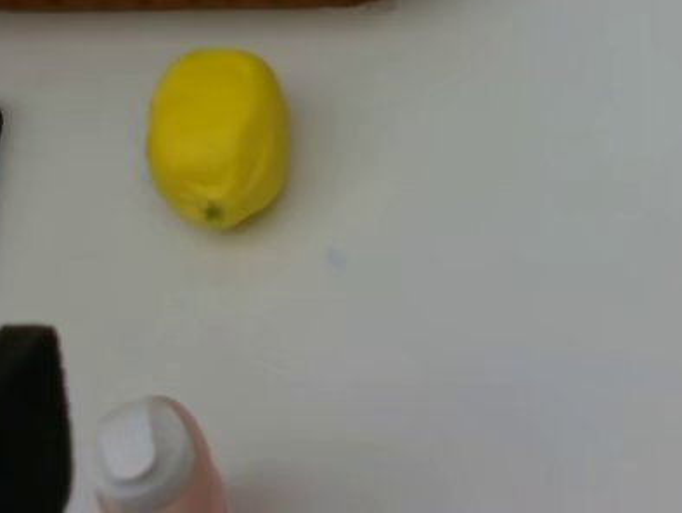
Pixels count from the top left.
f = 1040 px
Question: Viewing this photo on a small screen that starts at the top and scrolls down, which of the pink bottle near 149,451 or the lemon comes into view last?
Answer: the pink bottle

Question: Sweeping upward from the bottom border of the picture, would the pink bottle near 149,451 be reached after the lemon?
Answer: no

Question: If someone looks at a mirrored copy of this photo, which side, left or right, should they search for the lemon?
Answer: right

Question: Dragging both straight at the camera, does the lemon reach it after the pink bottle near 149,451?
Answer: yes

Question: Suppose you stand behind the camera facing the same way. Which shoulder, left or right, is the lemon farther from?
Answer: right

